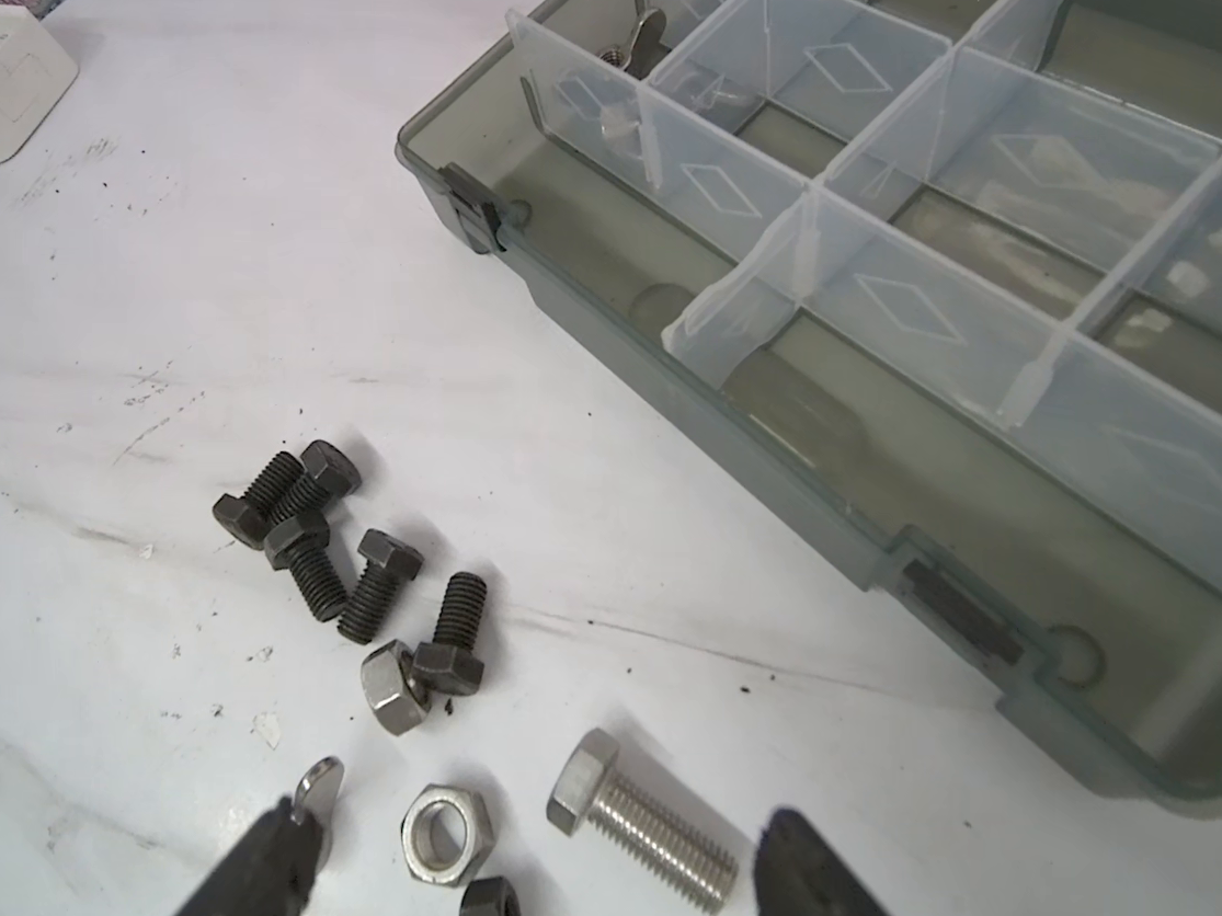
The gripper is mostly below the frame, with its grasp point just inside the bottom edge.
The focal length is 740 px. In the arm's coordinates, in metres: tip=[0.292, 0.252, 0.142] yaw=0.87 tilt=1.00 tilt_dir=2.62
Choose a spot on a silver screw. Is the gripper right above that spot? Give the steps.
Silver screw: at (596, 797)
Spot straight below the gripper: (634, 855)
Offset right in the picture ≈ -0.008 m
Offset up in the picture ≈ 0.013 m
Picture right, in the arm's axes = (cos(yaw), sin(yaw)) = (cos(0.87), sin(0.87)) = (0.645, 0.764)
Picture up, in the arm's axes = (-sin(yaw), cos(yaw)) = (-0.764, 0.645)
Move = offset right × picture right + offset up × picture up = -0.008 × (0.645, 0.764) + 0.013 × (-0.764, 0.645) = (-0.015, 0.002) m
Target = tip + move = (0.292, 0.252) + (-0.015, 0.002) = (0.277, 0.254) m
Distance to move = √((-0.015)² + 0.002²) = 0.015 m
Lined up (within 0.02 m)? 0.015 < 0.02, so yes
